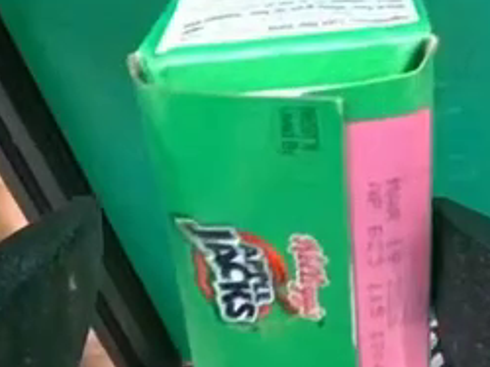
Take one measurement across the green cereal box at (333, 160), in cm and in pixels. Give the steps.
True size ≈ 3.9 cm
Edges: (155, 157), (432, 162)
Size in pixels = √((432 - 155)² + (162 - 157)²) = 277 px
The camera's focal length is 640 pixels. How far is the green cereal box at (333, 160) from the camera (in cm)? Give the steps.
Distance = focal length · true size / size in pixels = 640 · 3.9 / 277 = 9.0 cm
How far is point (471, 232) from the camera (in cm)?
9.0
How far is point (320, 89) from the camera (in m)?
0.082
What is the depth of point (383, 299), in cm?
9.8
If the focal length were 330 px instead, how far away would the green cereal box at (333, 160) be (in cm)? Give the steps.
Distance = focal length · true size / size in pixels = 330 · 3.9 / 277 = 4.6 cm
